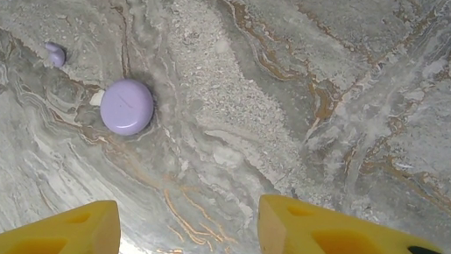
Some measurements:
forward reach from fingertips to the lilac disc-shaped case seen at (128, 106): 188 millimetres
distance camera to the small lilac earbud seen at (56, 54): 341 millimetres
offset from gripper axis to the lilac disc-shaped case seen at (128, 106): Left by 48 millimetres, down by 71 millimetres
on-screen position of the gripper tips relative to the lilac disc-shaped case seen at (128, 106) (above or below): Below
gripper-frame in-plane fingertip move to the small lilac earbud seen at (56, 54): Left by 128 millimetres, down by 47 millimetres
